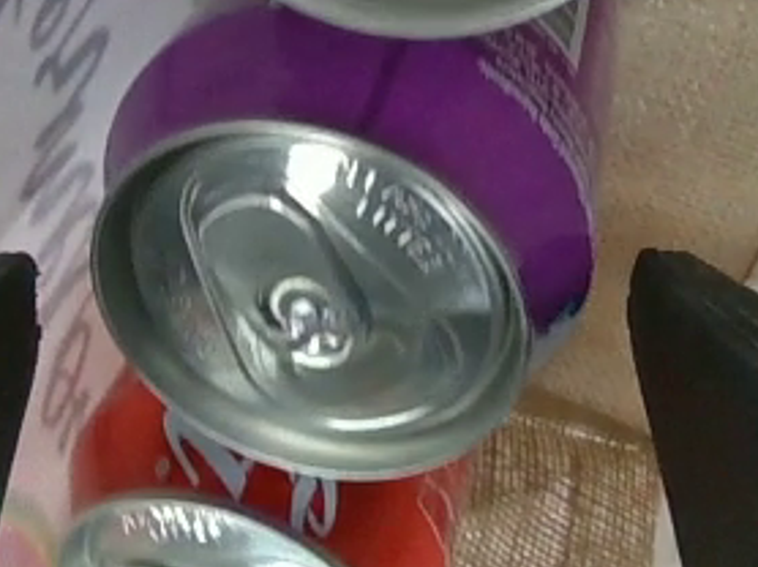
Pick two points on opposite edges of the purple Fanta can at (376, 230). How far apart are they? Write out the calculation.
Real size ≈ 5.8 cm
Edge pixels: (100, 223), (593, 237)
Apparent size = sqrt((593 - 100)^2 + (237 - 223)^2) = 493 px
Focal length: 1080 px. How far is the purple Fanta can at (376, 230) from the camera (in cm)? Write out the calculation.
Depth = focal length * real size / apparent size = 1080 * 5.8 / 493 = 12.7 cm
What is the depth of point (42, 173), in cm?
16.6
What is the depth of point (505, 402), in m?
0.128
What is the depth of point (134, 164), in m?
0.120
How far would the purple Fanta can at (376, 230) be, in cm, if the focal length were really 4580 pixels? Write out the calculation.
Depth = focal length * real size / apparent size = 4580 * 5.8 / 493 = 53.9 cm
